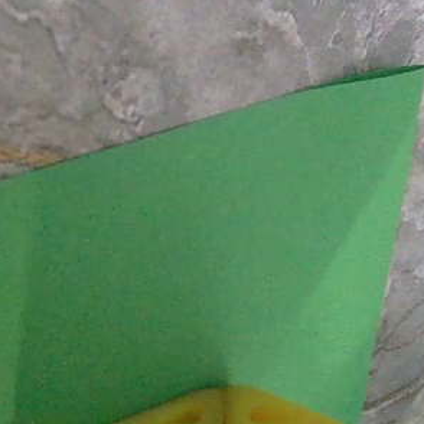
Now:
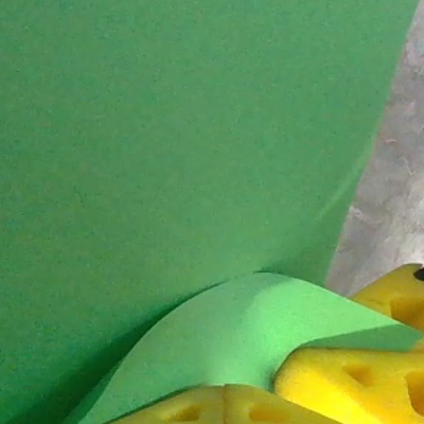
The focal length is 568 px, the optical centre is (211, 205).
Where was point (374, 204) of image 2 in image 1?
[408, 381]
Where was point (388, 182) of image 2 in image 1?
out of view
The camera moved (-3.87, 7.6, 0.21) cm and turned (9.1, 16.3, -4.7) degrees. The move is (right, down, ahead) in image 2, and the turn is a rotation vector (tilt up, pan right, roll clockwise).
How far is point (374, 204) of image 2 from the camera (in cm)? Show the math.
Match in image 1: (408, 381)
Lens distortion: small
Without the rotation = (408, 381) rotated by (-9.1, -16.3, 4.7) degrees = (227, 483)
Disparity in y = 483 − 204 = 279 px
Pixels from centre = 483 − 205 = 278 px
Depth = (focal length × move down − pixels from centre × move ahead) ÷ disparity = (568 × 7.6 − 278 × 0.21) ÷ 279 = (4316.8 − 58.38) ÷ 279 = 4258.42 ÷ 279 = 15.3 cm
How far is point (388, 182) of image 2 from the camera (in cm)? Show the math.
Match in image 1: out of view, so can't triangulate
Depth by eye ≈ 15.6 cm
